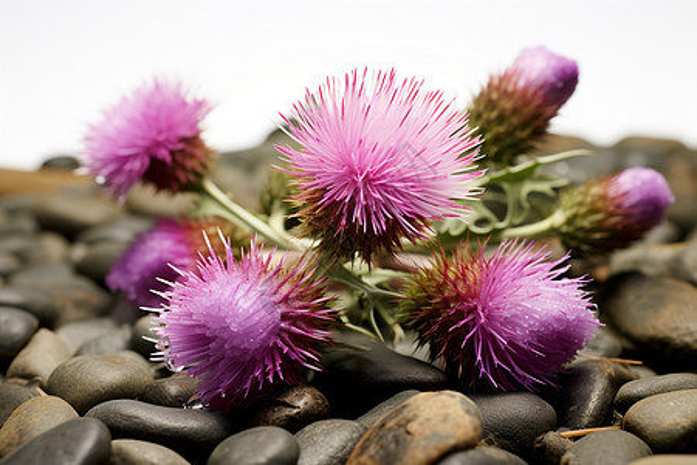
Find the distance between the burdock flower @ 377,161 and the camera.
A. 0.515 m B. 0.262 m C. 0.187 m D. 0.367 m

C. 0.187 m

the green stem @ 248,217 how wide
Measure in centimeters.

0.4 cm.

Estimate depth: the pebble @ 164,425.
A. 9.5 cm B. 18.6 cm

B. 18.6 cm

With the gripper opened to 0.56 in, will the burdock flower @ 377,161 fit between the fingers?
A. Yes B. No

B. No

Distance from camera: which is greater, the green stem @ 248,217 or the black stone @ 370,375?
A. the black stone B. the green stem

B. the green stem

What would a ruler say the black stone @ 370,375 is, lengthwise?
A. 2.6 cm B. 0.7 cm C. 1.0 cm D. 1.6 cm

A. 2.6 cm

